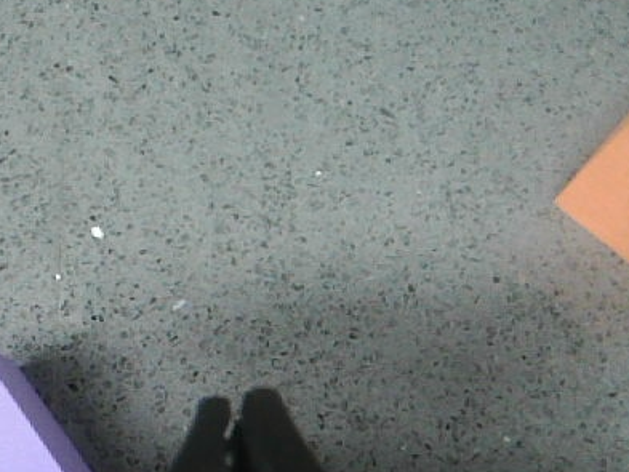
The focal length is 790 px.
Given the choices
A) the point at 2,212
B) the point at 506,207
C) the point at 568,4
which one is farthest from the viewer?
the point at 568,4

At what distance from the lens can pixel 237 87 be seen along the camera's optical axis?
30.2 centimetres

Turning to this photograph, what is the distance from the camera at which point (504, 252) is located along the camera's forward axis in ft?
0.954

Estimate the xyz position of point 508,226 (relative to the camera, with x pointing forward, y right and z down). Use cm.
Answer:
(29.4, 7.0, -0.3)

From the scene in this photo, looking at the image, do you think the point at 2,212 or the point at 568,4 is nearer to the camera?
the point at 2,212

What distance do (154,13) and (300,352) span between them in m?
0.146

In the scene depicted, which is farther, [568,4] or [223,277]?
[568,4]

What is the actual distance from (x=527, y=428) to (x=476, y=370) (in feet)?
0.079

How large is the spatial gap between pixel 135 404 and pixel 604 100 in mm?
210

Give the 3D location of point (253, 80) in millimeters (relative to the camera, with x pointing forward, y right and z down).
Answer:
(304, -24, -60)

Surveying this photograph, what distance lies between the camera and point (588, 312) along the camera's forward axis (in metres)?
0.286

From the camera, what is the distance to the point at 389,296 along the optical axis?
0.920 ft

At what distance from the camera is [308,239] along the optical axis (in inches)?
11.19

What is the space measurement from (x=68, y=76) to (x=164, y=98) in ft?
0.125

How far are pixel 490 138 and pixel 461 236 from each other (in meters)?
0.042

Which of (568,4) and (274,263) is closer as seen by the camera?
(274,263)

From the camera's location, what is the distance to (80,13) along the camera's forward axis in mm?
306

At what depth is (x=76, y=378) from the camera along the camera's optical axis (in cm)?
25.8

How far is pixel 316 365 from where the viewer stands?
0.883 feet

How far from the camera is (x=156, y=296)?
27.1 cm

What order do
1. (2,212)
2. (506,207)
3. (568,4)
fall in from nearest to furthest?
(2,212) < (506,207) < (568,4)

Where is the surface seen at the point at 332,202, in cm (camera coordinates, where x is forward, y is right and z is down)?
(29.0, 0.6, -1.2)

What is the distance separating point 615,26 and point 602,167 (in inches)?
3.61
